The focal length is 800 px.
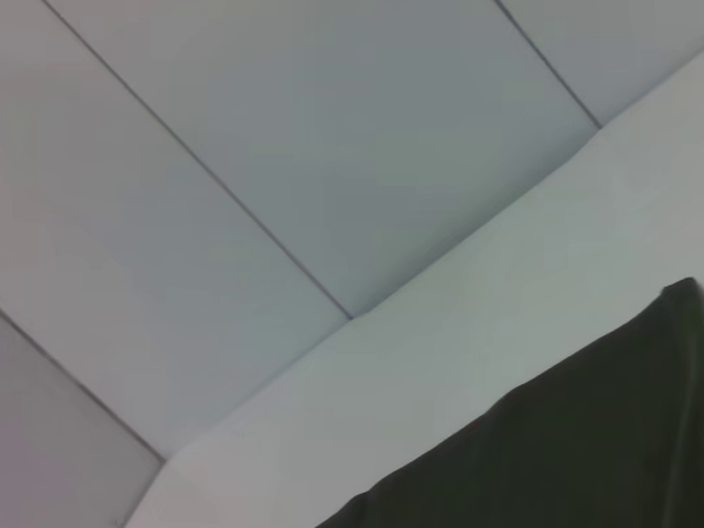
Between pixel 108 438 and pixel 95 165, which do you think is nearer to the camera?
pixel 95 165

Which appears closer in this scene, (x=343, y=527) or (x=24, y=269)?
(x=343, y=527)

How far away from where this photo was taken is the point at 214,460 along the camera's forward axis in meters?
1.042

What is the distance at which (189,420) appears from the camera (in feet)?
3.926

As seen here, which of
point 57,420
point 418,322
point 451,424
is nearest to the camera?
point 451,424

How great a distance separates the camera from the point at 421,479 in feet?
1.840

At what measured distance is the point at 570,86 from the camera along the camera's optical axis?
2.881ft

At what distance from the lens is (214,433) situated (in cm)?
115.9

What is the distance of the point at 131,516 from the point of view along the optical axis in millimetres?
1142

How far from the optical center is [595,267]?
618mm

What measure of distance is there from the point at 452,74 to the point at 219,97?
0.275 metres

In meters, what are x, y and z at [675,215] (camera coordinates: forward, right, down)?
(0.584, 0.238, -0.035)

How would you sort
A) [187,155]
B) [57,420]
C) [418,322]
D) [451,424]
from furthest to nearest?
[57,420], [187,155], [418,322], [451,424]

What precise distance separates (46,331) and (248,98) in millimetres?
481

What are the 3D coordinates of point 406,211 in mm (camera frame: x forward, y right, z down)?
(978, 67, -64)

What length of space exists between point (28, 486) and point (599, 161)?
2.666ft

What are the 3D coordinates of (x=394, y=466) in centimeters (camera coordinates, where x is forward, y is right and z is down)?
(61.5, 3.3, 15.5)

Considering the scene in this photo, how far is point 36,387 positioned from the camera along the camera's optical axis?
3.756 feet

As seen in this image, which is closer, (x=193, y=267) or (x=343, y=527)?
(x=343, y=527)

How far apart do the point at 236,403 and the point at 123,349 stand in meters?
0.178

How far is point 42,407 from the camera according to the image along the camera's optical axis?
44.69 inches

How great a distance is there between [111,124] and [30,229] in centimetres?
20.4

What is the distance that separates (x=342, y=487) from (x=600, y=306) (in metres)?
0.258
